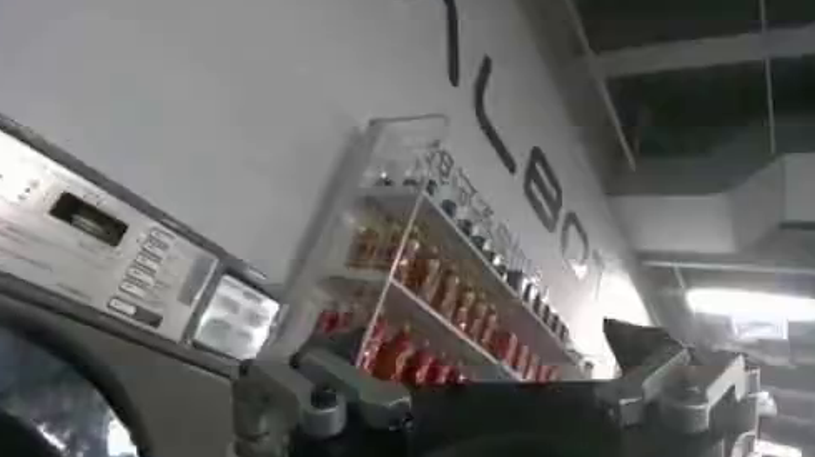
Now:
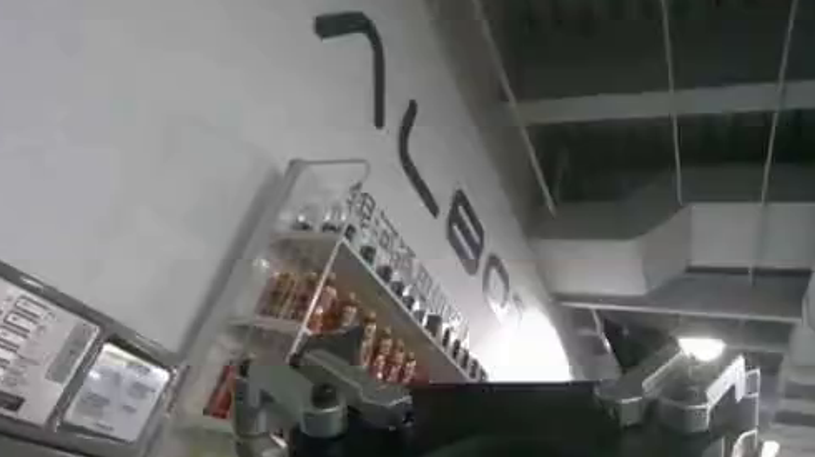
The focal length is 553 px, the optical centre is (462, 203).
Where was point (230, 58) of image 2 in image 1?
[311, 21]
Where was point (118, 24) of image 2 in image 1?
out of view
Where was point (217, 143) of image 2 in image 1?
[303, 105]
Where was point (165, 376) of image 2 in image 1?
[275, 307]
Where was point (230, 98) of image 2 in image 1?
[313, 61]
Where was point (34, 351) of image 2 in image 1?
[166, 276]
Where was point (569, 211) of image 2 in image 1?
[650, 166]
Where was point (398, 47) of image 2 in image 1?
[470, 3]
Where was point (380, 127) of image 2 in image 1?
[455, 84]
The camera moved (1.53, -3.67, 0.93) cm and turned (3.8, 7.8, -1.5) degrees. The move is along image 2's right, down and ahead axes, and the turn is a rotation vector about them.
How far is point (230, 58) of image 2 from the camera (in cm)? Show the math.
In image 1: (311, 21)
Lens distortion: small
With the camera's turn undone = (311, 21) rotated by (-3.8, -7.8, 1.5) degrees = (235, 48)
Parallax in y = 48 − 58 = -10 px
Pixels from centre = 48 − 203 = -155 px
Depth = (focal length × move down − pixels from centre × move ahead) ÷ parallax = (553 × (-3.67) − (-155) × 0.93) ÷ (-10) = (-2029.51 − (-144.15)) ÷ (-10) = -1885.36 ÷ (-10) = 188.5 cm
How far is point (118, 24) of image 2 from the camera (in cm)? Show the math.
In image 1: out of view, so can't triangulate
Depth by eye ≈ 152.4 cm
